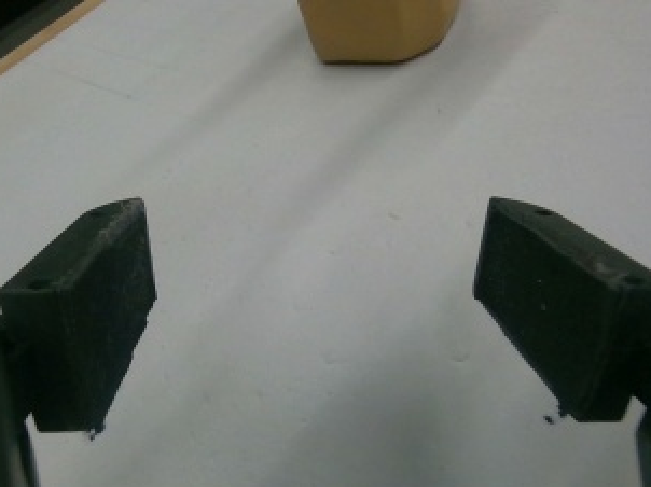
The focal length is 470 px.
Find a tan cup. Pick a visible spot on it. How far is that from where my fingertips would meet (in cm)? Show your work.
Where the fingertips would meet: pixel (311, 238), depth ~ 10.8 cm
Tan cup: pixel (365, 31), depth ~ 20.5 cm
Ahead = object depth - fingertip depth = 20.5 - 10.8 = 9.7 cm
Right of the fingertips ~ 2.8 cm
Down from the fingertips ~ -9.6 cm
Total distance = sqrt(ahead**2 + right**2 + down**2) = sqrt(9.7**2 + 2.8**2 + (-9.6)**2) = 13.9 cm
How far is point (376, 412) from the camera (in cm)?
12.6
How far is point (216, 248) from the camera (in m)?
0.179
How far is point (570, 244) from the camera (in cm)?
8.3
